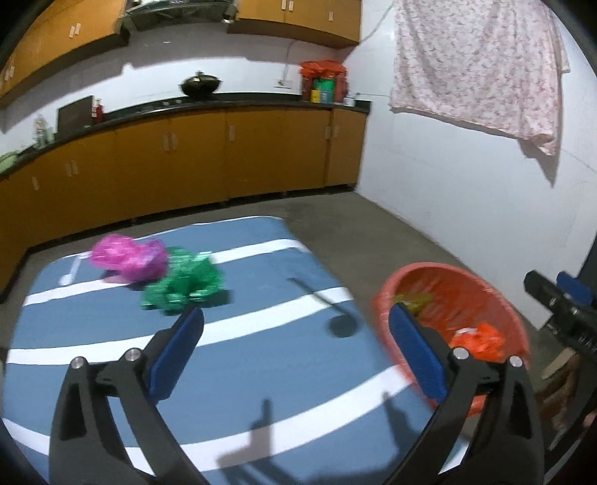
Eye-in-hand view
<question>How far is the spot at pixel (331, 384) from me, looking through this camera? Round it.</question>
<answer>7 in</answer>
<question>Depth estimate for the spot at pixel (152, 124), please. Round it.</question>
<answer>42 in</answer>
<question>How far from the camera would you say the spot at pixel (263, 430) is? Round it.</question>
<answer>6 in</answer>
